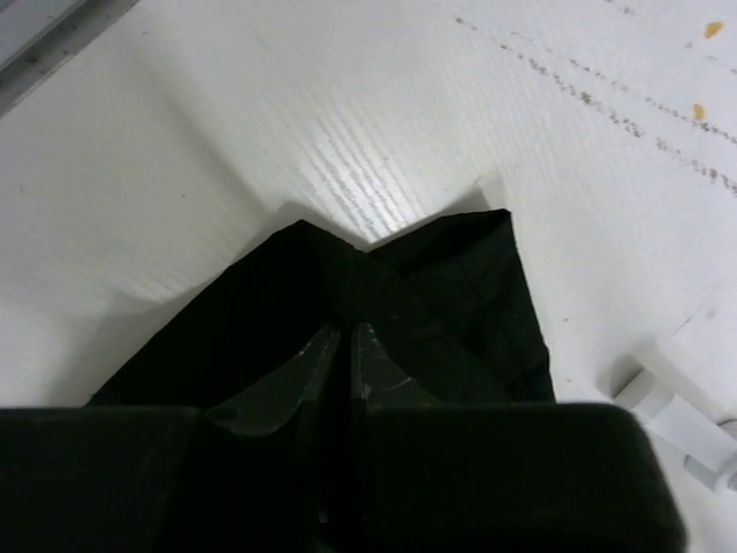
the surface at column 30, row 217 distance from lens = 142 mm
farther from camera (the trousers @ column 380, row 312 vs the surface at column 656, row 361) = the surface at column 656, row 361
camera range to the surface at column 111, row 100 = 134 mm
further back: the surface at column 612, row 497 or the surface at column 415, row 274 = the surface at column 415, row 274
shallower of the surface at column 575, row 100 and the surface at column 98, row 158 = the surface at column 98, row 158
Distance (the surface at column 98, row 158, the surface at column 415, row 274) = 120 mm
